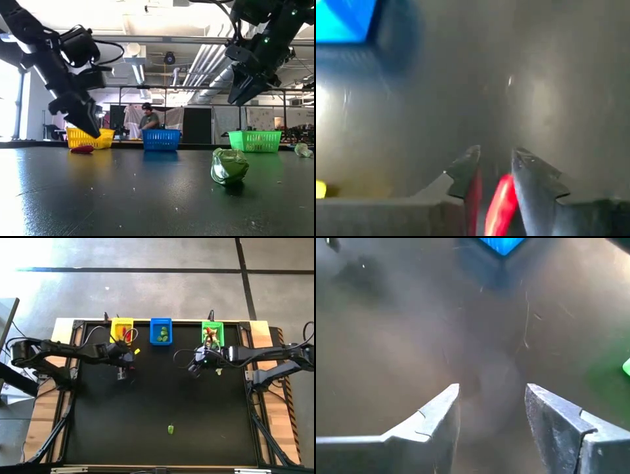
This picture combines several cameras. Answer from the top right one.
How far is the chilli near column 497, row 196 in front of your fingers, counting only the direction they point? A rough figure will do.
Roughly 0.01 m

